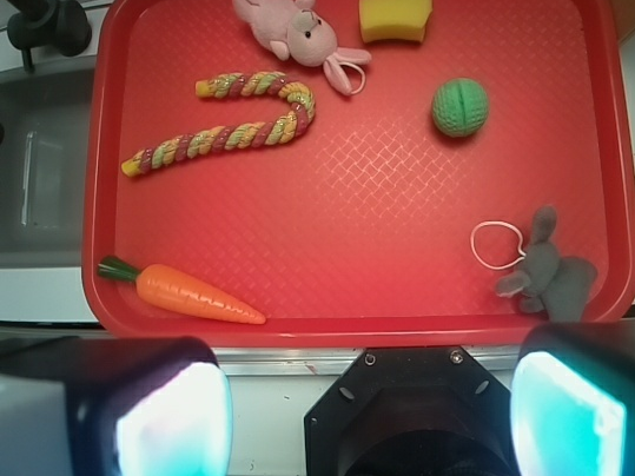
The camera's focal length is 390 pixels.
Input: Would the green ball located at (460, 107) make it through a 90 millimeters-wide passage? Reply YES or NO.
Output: YES
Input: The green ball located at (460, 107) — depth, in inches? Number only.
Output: 11
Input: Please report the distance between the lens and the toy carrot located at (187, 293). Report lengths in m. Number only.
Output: 0.28
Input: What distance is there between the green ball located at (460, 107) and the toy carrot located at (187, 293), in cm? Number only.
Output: 24
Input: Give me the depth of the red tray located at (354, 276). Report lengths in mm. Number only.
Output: 294
